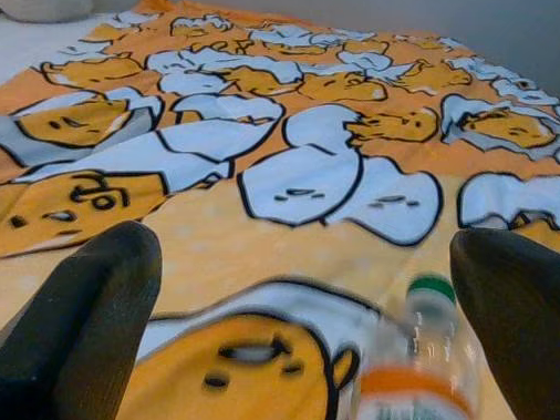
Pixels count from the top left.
**What is the distance between the camera and the spot at [93, 29]? Measure in mm. Reply in plain English.**
The range from the camera to the spot at [93, 29] is 891 millimeters.

**Tell me the distance between the camera and the spot at [559, 159]. Measure in mm. Reply in plain English.**
The spot at [559, 159] sits 482 millimeters from the camera.

**What is the true 3D distance from the spot at [415, 38] to the spot at [527, 215]? Measure in mm. Reply in plain English.**
The distance of the spot at [415, 38] from the spot at [527, 215] is about 763 millimeters.

**I need to know: is the spot at [400, 70] nearer the camera than the spot at [527, 215] is?**
no

**Compare the spot at [427, 173] with the spot at [270, 263]: which one is closer to the camera? Reply in plain English.**
Comparing how far the spot at [427, 173] and the spot at [270, 263] are from the camera, the nearer is the spot at [270, 263].

**the depth at the spot at [415, 38]? Measure in mm. Reply in plain English.**
Seen from the camera, the spot at [415, 38] lies at a depth of 1020 millimeters.

